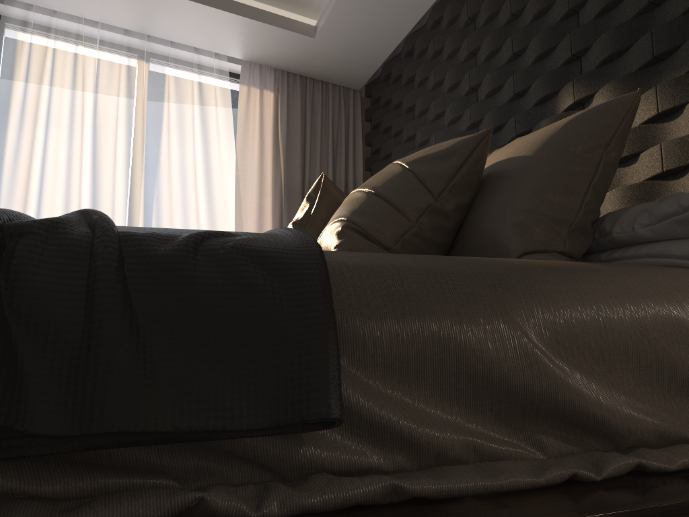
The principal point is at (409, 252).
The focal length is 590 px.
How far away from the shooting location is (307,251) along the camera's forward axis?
764 millimetres

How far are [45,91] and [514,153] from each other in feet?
10.7

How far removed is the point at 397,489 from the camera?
67 centimetres

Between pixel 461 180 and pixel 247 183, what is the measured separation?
2.88 m

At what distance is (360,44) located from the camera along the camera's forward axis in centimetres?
404

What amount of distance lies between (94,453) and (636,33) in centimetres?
210

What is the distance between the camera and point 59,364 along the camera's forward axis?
0.58m

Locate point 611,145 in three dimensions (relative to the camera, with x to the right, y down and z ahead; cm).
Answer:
(51, -27, 150)

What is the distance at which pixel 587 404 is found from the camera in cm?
83

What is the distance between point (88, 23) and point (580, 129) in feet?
11.6

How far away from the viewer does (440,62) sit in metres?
3.55

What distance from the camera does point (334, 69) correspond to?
4401 mm

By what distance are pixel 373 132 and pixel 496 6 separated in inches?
68.5

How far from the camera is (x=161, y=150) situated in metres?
3.86

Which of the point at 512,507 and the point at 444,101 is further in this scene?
the point at 444,101

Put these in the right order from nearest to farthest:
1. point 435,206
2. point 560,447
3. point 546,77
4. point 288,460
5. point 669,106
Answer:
point 288,460 → point 560,447 → point 435,206 → point 669,106 → point 546,77

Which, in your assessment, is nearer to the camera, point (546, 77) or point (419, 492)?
point (419, 492)

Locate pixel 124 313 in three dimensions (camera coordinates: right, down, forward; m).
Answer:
(-0.29, 0.06, 0.61)

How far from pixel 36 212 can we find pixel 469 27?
271cm

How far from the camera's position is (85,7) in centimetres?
359

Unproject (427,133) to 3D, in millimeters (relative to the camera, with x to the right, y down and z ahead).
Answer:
(110, -720, 3583)

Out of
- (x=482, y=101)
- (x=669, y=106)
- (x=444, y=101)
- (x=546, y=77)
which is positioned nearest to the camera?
(x=669, y=106)

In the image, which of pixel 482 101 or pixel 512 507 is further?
pixel 482 101
